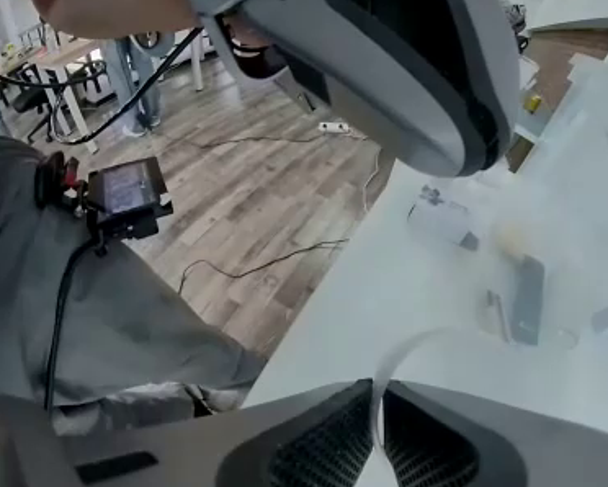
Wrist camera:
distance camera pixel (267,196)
about 148.5 cm

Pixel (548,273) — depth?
about 28.0 cm

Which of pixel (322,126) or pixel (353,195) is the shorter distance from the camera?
pixel (353,195)

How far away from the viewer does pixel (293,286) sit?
about 114.7 cm

